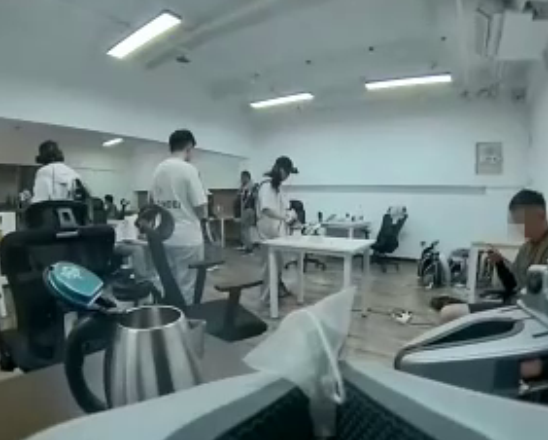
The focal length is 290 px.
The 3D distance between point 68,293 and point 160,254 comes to 3.5 ft.
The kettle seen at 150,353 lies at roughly 1.2 ft from the camera.
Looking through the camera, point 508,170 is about 13.2 ft away.
